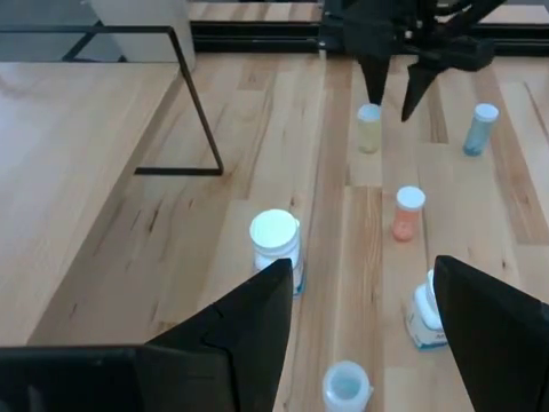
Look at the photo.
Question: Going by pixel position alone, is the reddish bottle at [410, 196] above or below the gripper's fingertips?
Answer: In the photo, the reddish bottle at [410, 196] is above the gripper's fingertips.

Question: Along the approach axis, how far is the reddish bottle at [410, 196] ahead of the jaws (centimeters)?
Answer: Around 23.6 cm forward.

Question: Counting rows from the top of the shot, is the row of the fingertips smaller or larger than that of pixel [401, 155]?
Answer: The row number is larger for the fingertips.

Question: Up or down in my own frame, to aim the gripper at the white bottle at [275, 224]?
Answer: Go down.

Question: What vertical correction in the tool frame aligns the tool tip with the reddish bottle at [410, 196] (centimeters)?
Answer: Shift 5.1 cm down.

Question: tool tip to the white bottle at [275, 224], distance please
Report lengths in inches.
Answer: Roughly 7.9 in.

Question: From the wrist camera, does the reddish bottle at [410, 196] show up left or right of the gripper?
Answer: Right, judging by the image.

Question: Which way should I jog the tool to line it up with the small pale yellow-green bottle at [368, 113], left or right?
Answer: Easy: right.

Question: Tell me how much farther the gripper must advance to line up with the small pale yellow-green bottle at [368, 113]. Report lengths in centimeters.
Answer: Approx. 34.0 cm.

